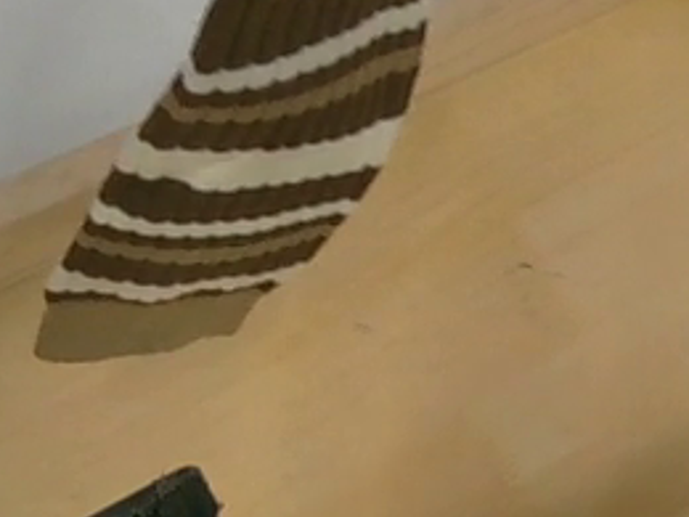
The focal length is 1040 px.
Prompt: Looking at this photo, what's the depth of pixel (91, 486)?
[A] 38.1 centimeters [B] 21.3 centimeters [C] 68.2 centimeters [D] 11.9 centimeters
Response: A

Prompt: Is pixel (661, 330) nearer the camera than pixel (239, 49) is?
[A] No [B] Yes
Response: A

Prompt: pixel (176, 41) further than 62 centimeters from cam
[A] No [B] Yes
Response: A

Prompt: Camera-to-pixel (658, 144) range?
[A] 87.6 centimeters [B] 23.6 centimeters [C] 45.5 centimeters [D] 168.6 centimeters
Response: C

Prompt: Give me the range from the camera to pixel (59, 478).
[A] 38.1 centimeters [B] 18.6 centimeters
Response: A

Prompt: the camera and pixel (565, 380) less than 20 centimeters apart?
[A] No [B] Yes
Response: A

Prompt: How long would a straight line from pixel (176, 41) to pixel (661, 330) be?
[A] 9.6 centimeters [B] 23.4 centimeters [C] 36.6 centimeters [D] 15.0 centimeters
Response: B

